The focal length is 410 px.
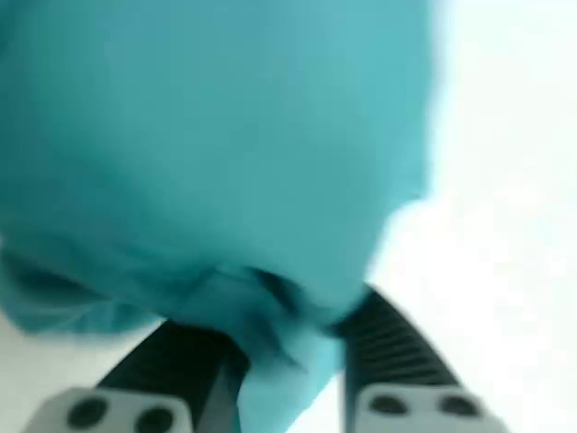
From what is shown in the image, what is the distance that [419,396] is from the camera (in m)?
0.078

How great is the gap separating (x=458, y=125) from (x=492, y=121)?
0.037 feet

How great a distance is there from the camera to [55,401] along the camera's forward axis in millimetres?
74

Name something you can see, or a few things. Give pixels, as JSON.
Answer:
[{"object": "teal shirt", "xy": [222, 180]}]

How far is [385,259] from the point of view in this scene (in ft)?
0.513

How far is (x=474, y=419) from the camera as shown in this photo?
73 mm

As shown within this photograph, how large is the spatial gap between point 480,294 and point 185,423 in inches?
5.03

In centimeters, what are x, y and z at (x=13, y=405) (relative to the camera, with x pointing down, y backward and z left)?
(8.2, -18.1, 11.9)

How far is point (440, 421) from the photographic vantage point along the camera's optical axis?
0.237ft

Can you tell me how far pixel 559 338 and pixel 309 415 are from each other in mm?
108

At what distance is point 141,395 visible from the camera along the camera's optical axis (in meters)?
0.079

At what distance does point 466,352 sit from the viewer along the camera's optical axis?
16.8 cm

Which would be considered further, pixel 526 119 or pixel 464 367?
pixel 464 367

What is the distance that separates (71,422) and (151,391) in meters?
0.015

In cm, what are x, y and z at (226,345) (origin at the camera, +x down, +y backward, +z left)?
(3.1, -9.9, 1.5)

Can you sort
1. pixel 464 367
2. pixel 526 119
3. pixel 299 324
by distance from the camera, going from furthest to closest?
pixel 464 367, pixel 526 119, pixel 299 324

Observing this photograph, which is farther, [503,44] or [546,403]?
[546,403]

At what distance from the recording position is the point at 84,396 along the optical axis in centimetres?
7.6
